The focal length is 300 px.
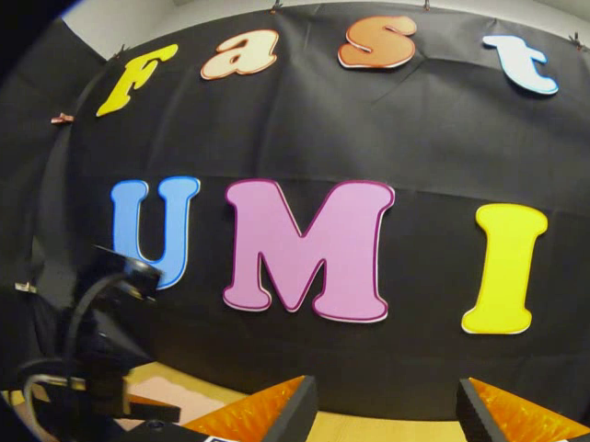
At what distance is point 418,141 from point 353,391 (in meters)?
0.637

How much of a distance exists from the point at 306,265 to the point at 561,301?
1.810 feet

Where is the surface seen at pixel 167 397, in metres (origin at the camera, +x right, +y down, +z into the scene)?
(-0.409, 0.512, 0.621)

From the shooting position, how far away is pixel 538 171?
455 mm

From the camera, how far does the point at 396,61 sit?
60.1cm

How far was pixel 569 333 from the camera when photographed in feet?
1.241

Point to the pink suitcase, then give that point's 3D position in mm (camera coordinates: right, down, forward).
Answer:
[169, 397], at (-400, 513, 623)

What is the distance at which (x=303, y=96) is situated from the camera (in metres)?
0.628

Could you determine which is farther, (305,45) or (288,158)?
(305,45)

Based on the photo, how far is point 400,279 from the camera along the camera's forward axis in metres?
0.510

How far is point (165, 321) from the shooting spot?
2.331ft

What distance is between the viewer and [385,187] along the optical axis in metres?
0.535

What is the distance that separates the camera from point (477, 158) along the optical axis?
0.499 m

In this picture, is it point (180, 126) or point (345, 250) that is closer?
point (345, 250)

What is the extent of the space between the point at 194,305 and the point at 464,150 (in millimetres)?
722

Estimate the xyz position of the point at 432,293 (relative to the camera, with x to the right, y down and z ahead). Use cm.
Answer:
(25.3, 15.5, 49.0)

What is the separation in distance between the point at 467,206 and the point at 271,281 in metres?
0.426
